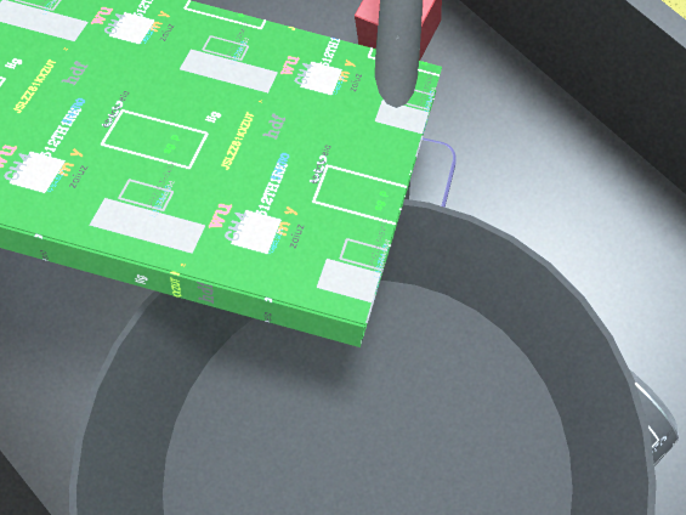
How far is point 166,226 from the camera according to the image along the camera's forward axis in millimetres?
358

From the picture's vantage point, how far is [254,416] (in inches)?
16.10

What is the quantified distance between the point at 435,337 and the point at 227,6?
10.52 inches

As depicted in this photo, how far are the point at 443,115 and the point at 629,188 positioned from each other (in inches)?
4.65

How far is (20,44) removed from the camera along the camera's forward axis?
0.409m

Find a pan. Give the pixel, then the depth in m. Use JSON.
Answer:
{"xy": [381, 434], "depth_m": 0.400}

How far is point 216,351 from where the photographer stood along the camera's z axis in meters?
0.422

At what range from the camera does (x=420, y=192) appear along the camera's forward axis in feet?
1.622

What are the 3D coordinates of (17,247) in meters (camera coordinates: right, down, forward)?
(-0.134, -0.004, 0.363)

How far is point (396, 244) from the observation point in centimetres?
41.2

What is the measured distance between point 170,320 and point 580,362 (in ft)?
0.613

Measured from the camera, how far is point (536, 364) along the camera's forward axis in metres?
0.404

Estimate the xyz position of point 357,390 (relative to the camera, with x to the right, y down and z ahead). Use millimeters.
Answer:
(7, 63, 409)

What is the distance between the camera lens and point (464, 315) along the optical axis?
41.7 centimetres
